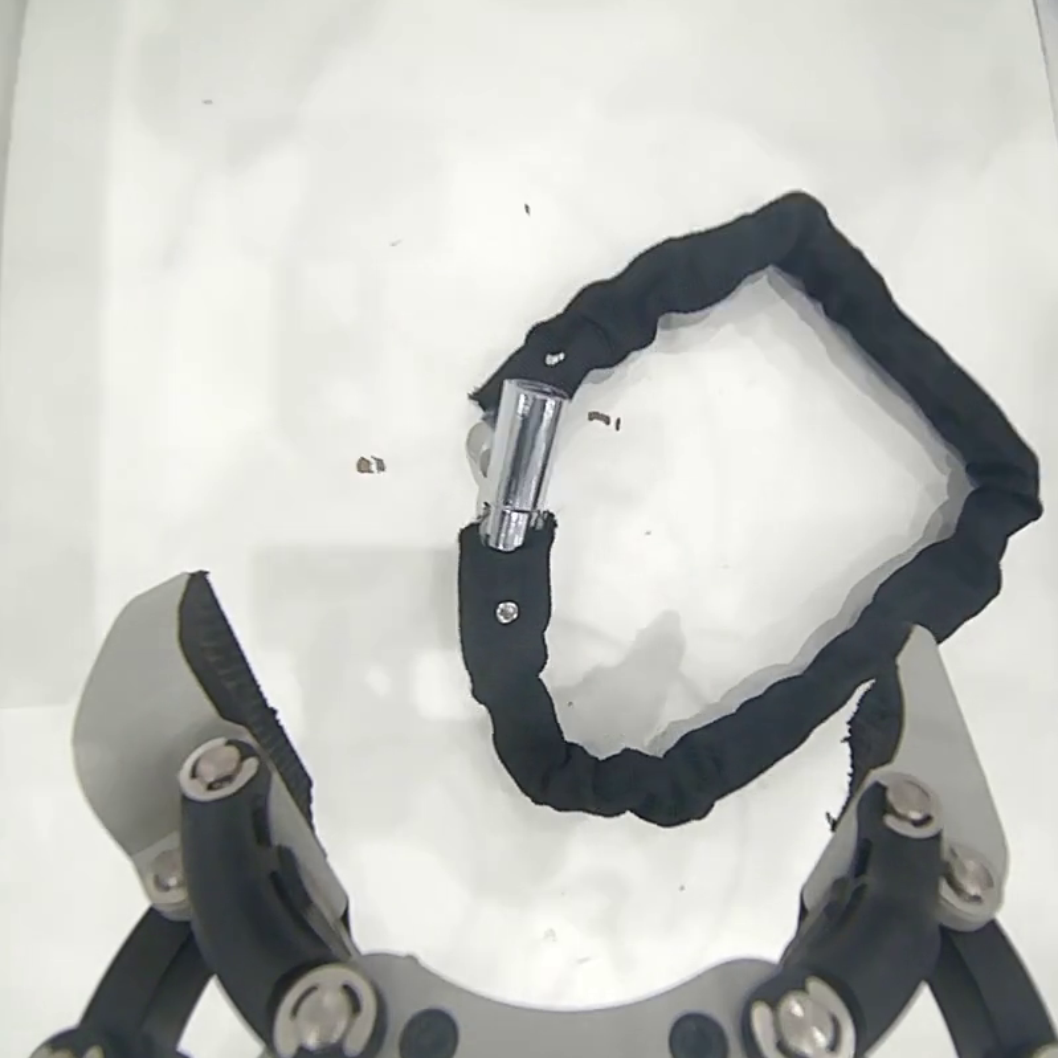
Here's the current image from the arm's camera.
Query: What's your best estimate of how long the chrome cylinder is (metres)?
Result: Approximately 0.048 meters
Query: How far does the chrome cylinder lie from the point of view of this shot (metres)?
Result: Approximately 0.177 meters
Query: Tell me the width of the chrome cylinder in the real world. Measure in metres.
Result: Approximately 0.019 meters
